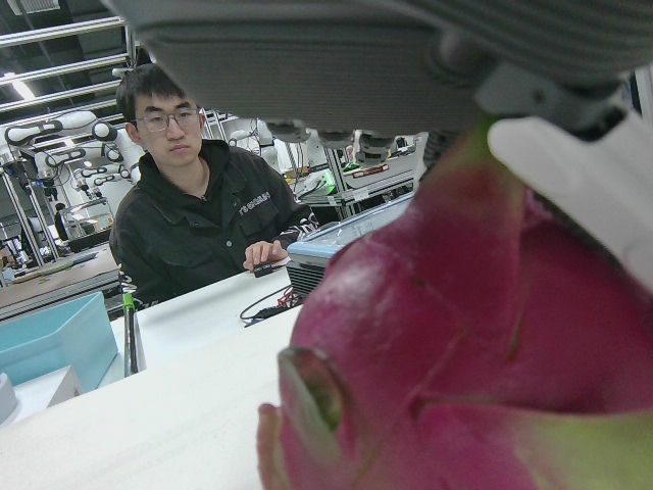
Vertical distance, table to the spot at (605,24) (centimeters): 13.0
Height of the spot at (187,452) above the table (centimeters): 0.0
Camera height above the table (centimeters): 12.3
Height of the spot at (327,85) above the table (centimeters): 13.6
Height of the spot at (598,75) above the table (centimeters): 12.3
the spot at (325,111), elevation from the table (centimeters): 13.3
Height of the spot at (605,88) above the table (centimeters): 12.1
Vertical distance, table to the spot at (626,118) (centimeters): 11.6
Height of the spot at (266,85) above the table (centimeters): 14.0
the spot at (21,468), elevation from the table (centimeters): 0.0
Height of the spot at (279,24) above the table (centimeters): 14.6
